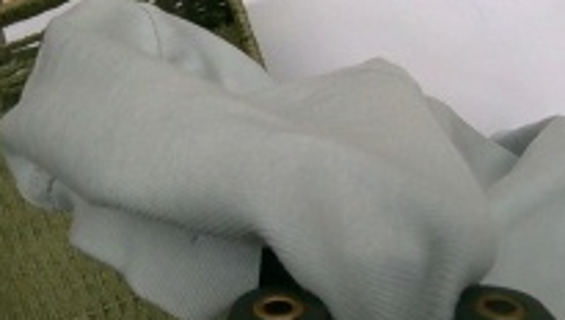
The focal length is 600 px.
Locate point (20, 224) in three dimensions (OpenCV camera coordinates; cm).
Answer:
(-19.7, 4.9, 45.0)

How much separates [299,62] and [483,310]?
408mm

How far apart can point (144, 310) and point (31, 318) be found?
0.276 ft

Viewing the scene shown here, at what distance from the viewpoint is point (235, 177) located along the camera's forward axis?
0.292 ft

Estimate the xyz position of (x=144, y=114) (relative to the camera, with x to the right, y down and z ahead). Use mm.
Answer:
(-23, -8, 102)

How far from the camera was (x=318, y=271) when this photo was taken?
0.267 feet

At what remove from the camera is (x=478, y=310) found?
0.249 ft

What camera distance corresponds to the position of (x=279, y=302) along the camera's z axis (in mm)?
79

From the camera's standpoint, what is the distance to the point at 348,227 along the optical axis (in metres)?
0.081

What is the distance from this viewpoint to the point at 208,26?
0.471 metres

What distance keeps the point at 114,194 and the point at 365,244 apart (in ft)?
0.142

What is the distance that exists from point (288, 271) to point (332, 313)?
0.010 m

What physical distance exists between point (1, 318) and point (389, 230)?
433 millimetres

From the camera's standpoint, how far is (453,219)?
0.269 feet

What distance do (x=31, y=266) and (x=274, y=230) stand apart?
0.409 m

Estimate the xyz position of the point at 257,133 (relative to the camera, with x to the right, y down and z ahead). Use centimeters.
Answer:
(-0.4, -0.4, 9.1)

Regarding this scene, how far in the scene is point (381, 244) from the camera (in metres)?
0.080

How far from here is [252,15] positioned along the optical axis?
481 mm
